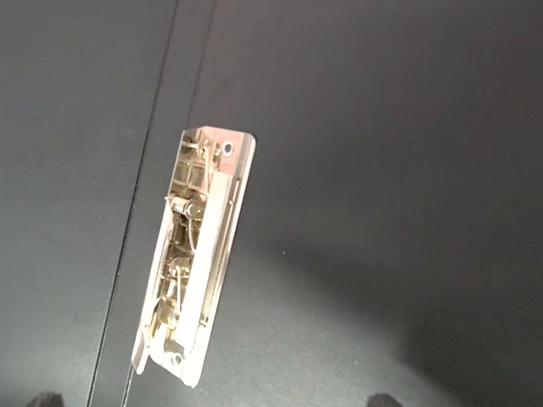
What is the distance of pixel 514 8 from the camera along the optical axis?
11.5 centimetres

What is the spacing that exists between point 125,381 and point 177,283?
5.4 cm

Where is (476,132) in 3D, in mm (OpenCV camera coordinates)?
(58, -19, 116)

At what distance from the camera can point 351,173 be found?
0.128 metres

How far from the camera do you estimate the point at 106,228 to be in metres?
0.166

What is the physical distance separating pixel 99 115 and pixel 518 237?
0.172 m

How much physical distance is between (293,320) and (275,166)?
0.054 metres

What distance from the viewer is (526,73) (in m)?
0.112

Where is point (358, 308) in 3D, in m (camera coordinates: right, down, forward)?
(0.027, 0.033, 0.123)

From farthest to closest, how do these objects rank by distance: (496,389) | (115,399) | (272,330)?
(115,399) > (272,330) > (496,389)

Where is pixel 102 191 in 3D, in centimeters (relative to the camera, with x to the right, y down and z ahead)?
(-8.4, -0.6, 16.8)

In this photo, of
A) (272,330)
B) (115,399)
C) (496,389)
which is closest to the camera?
(496,389)

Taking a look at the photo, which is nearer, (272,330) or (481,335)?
(481,335)

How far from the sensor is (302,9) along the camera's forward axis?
13.8cm

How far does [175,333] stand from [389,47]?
0.425 ft

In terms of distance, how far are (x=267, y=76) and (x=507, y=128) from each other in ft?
0.255

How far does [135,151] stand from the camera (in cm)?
16.3

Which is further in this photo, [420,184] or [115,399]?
[115,399]

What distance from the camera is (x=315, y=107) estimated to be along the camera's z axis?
134 millimetres

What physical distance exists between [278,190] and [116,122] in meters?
0.090

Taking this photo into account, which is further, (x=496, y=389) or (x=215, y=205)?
(x=215, y=205)

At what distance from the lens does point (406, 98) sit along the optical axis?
123 millimetres

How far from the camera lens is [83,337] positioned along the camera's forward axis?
0.168 meters
